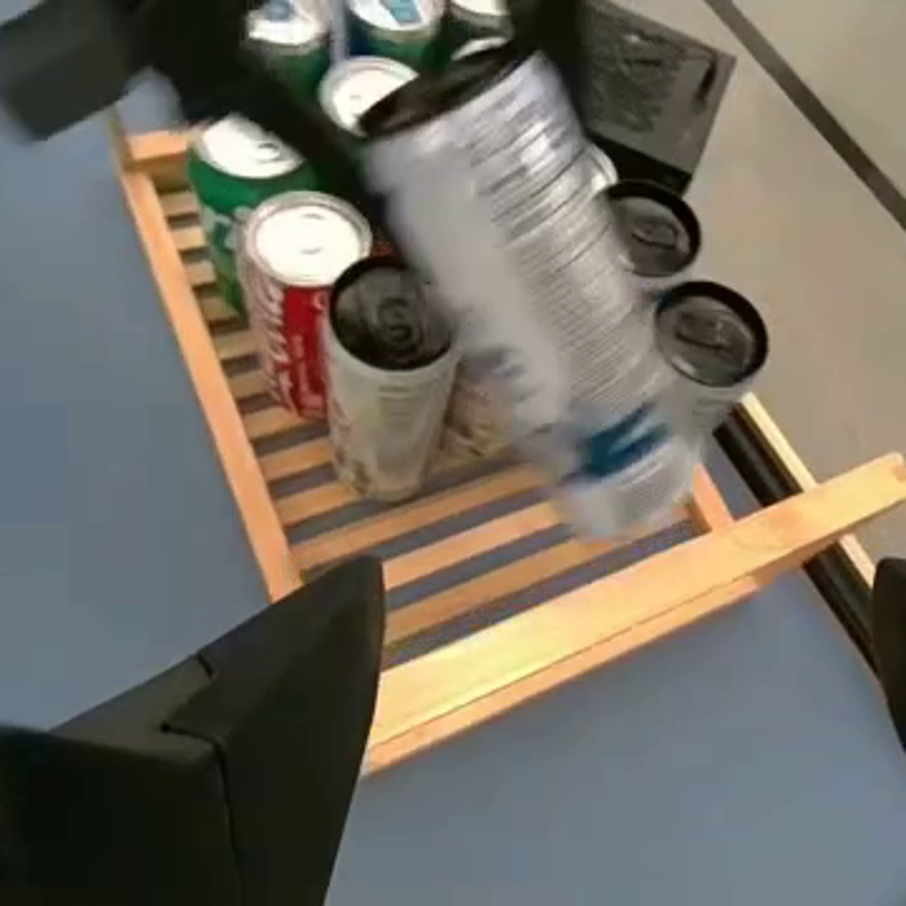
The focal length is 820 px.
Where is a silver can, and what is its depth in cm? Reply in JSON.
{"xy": [476, 152], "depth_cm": 21.7}
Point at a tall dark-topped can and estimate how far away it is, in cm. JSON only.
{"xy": [710, 323], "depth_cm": 36.1}
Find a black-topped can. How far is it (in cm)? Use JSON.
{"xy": [660, 227], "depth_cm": 37.7}
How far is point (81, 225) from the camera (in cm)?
48.6
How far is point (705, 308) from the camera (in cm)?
36.3
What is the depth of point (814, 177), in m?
1.693
